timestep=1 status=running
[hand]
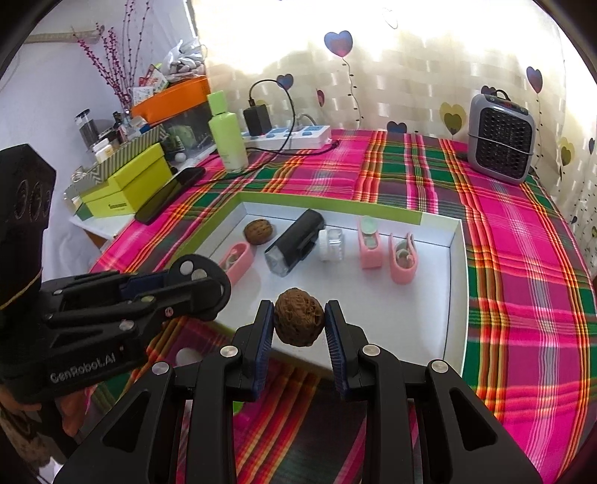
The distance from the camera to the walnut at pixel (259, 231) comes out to 8.8 inches.
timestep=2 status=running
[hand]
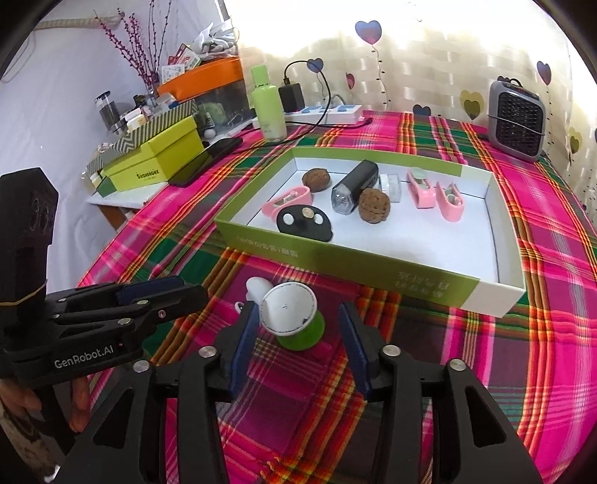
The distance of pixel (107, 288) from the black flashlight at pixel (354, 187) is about 8.9 inches.
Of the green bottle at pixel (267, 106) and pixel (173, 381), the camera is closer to pixel (173, 381).
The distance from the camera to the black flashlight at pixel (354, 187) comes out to 7.8 inches.
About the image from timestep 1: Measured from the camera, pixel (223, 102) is 12.2 inches away.
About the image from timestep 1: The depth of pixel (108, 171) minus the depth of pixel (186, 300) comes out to 8.4 inches.
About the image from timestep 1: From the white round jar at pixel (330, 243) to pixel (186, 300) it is 4.7 inches.
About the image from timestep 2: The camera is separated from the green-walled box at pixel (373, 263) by 5.2 inches.
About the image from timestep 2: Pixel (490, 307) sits 4.2 inches from the camera.
